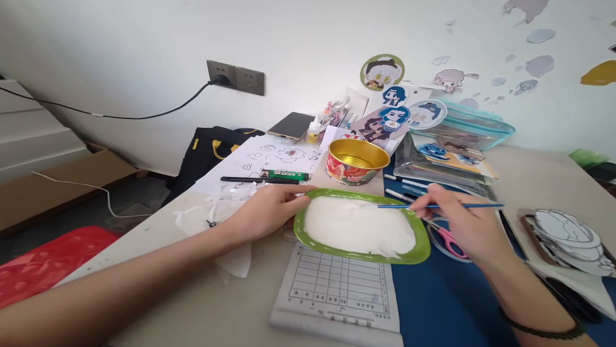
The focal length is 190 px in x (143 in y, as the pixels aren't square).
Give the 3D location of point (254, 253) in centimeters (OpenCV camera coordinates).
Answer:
(-6.2, 12.5, 24.7)

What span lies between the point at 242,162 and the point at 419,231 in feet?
1.086

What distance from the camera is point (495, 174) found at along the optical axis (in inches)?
13.29

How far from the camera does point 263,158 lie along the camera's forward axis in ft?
1.287

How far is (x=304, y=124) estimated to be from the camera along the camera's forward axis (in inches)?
19.55

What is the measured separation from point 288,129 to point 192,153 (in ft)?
1.504

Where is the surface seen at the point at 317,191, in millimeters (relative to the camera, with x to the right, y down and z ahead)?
(16, 35, 290)

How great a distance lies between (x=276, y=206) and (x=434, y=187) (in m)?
0.179

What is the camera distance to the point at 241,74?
0.518 meters

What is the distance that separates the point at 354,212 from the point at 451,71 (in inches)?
19.62

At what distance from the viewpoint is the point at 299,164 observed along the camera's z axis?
392mm

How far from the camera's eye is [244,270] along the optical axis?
0.208m

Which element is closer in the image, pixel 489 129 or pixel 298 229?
pixel 298 229

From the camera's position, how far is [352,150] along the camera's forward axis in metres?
0.342

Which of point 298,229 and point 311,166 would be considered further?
point 311,166

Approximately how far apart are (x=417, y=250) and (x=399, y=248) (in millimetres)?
20

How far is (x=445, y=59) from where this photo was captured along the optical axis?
0.364 meters

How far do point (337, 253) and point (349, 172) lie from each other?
0.145 metres

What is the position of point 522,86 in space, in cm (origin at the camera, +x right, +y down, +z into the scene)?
(51.2, -27.3, 36.2)

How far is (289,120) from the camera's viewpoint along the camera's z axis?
48.1 centimetres
